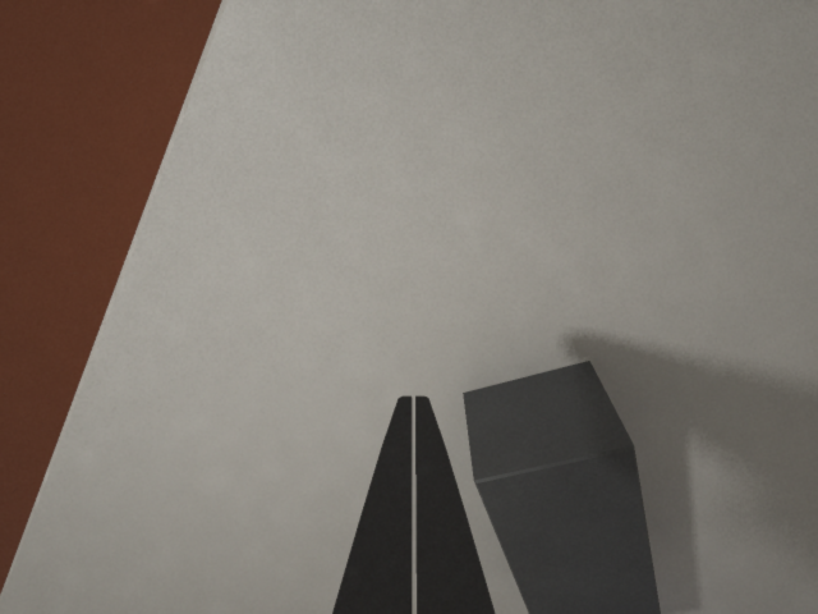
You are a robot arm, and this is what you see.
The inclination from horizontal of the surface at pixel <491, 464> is 90 deg.
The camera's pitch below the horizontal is 60 deg.
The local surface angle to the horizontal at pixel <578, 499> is 0 deg.
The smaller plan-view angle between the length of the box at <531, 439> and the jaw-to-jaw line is 72 deg.
